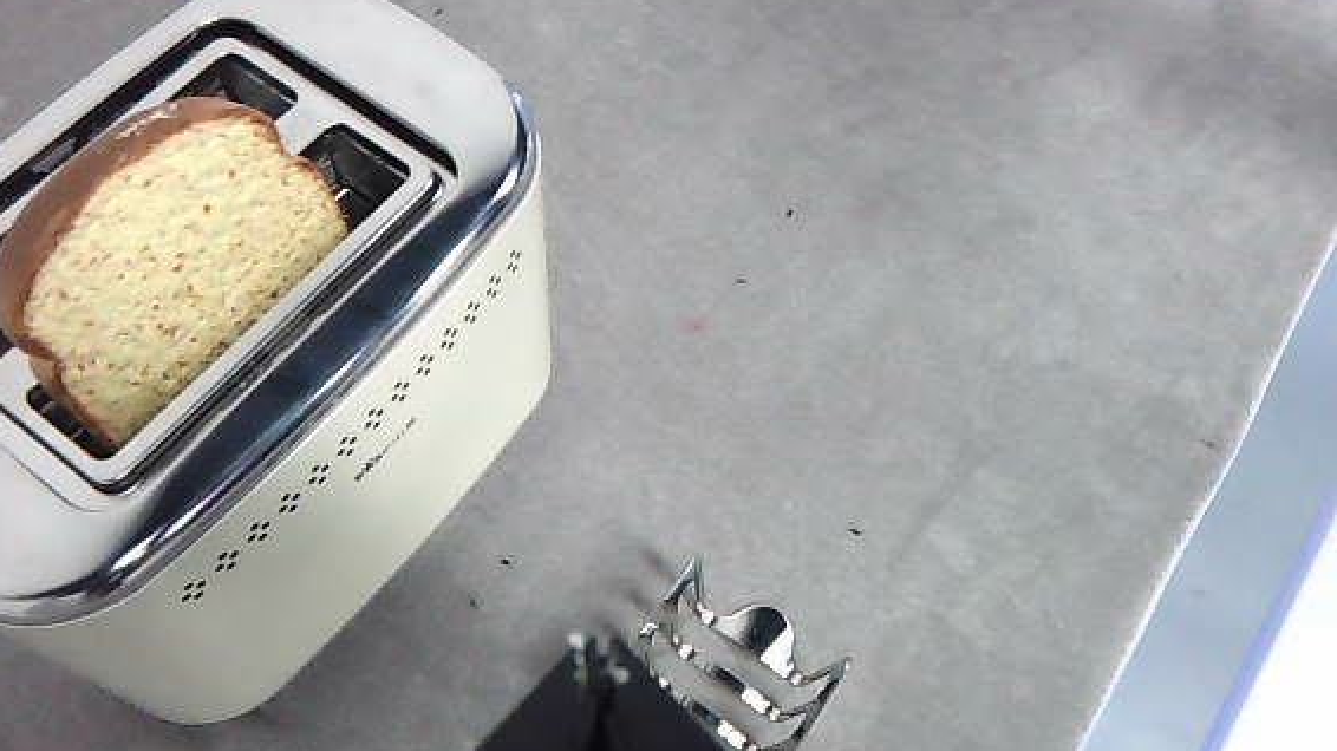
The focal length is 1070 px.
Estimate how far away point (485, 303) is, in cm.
39.3
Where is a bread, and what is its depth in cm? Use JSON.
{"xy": [185, 220], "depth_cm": 32.3}
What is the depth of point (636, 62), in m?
0.633
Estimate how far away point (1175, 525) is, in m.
0.509
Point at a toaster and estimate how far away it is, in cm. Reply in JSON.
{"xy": [185, 563], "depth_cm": 33.0}
